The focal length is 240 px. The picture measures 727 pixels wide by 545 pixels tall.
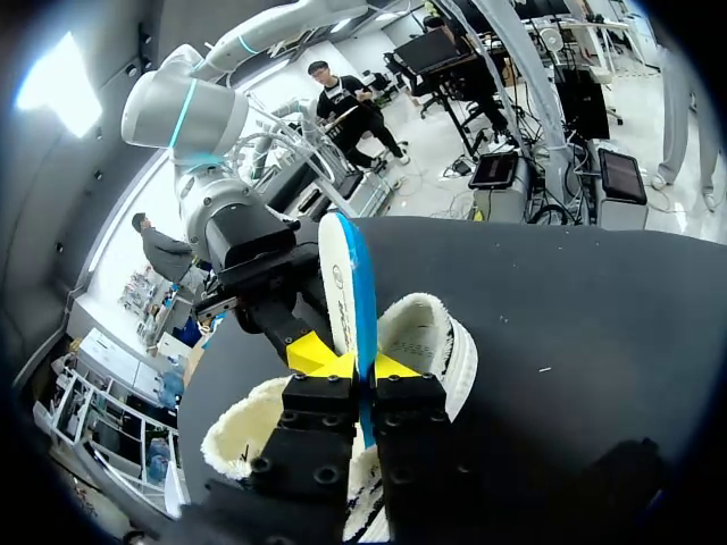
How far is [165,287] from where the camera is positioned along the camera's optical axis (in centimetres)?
318.3

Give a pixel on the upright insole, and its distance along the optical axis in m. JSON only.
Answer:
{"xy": [348, 279], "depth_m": 0.101}

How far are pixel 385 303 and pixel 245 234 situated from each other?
0.15m

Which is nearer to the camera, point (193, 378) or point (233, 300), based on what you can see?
point (233, 300)

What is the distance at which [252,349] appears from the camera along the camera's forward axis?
0.35 m

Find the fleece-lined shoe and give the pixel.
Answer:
(435,338)

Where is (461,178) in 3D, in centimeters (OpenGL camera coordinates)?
(69.7, 64.4, -156.8)

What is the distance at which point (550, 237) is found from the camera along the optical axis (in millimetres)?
163

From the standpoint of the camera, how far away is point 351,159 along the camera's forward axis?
85.22 inches

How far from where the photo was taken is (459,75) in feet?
3.92

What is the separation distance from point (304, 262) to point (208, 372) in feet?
1.53

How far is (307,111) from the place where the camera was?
1.38m

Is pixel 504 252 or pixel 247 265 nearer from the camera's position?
pixel 247 265

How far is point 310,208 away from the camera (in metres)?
2.09

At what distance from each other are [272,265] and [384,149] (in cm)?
286.1

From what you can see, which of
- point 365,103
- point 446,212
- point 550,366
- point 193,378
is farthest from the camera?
point 365,103

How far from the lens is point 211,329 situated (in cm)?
102.4

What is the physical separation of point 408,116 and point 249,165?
9.886 feet

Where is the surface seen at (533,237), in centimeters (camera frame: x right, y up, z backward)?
(14.9, 2.6, -17.6)
